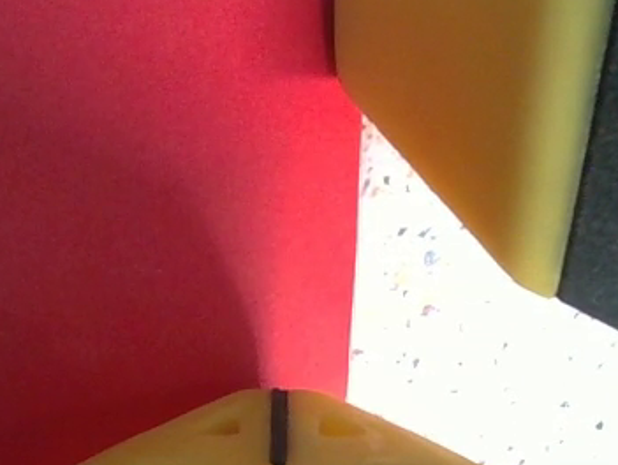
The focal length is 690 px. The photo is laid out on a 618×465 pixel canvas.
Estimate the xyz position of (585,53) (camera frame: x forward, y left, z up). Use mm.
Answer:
(55, -22, 14)

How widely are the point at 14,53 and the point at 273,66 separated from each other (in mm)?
31

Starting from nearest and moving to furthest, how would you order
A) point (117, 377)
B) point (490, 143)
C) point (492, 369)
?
point (490, 143)
point (117, 377)
point (492, 369)

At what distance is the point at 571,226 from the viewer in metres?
0.07

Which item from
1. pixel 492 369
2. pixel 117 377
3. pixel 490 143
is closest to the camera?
pixel 490 143

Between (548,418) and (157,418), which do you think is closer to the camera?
(157,418)

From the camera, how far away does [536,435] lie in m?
0.15

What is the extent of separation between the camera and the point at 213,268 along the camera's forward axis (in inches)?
3.55

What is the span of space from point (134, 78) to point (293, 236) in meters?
0.03

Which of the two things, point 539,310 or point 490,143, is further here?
point 539,310

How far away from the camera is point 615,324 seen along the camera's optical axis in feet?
0.23

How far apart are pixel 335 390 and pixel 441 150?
51 mm

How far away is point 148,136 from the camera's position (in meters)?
0.08

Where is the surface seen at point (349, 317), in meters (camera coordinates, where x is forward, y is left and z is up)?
(0.107, -0.006, -0.013)

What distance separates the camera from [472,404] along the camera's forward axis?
131 mm

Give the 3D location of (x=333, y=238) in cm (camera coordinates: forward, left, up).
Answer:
(10.0, -0.3, -0.1)

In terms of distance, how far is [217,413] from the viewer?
0.08 m

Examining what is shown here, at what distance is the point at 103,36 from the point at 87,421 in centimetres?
4.8

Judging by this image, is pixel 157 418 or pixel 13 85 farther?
pixel 157 418

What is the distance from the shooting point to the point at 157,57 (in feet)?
0.25

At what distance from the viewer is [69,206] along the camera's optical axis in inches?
3.03
